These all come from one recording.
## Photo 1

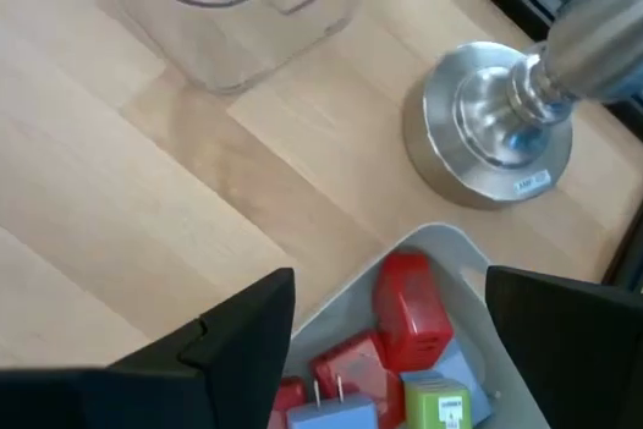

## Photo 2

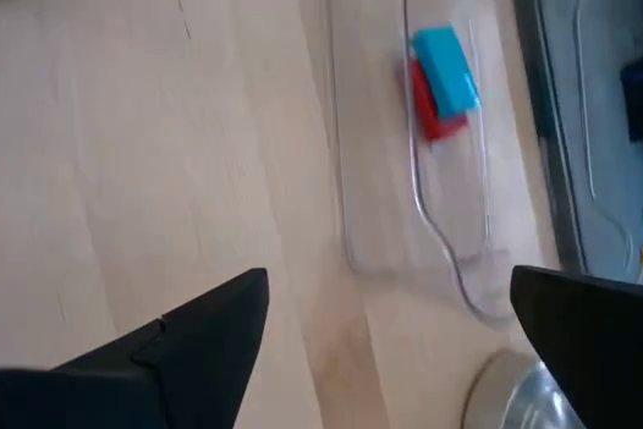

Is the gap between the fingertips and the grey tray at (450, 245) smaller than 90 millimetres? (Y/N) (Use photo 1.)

N

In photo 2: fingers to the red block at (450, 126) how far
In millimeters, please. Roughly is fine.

215 millimetres

